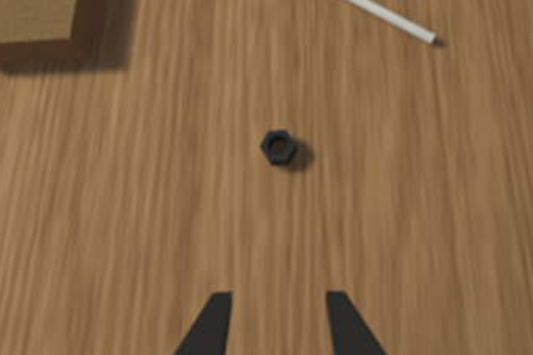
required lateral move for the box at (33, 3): Left.
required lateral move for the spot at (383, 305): Right.
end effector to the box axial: 8 inches.
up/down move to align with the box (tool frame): Up by 4 inches.
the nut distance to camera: 12 inches.
